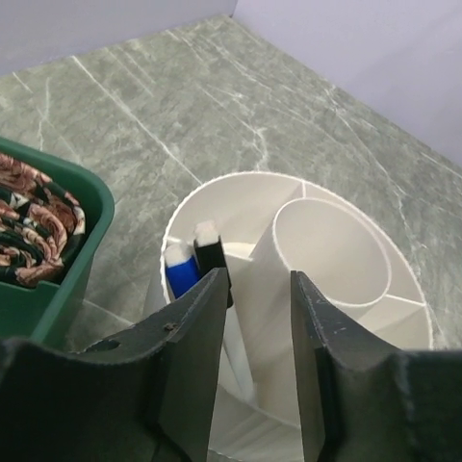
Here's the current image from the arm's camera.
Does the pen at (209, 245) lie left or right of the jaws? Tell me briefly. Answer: Confirmed: left.
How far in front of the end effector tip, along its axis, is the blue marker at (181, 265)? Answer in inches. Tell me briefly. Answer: 0.5 in in the pointing direction.
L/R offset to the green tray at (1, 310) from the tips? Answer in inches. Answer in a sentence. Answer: That's 4.7 in to the left.
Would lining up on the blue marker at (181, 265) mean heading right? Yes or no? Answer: No.
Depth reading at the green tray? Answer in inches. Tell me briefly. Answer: 6.8 in.
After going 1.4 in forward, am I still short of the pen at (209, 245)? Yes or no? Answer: No.
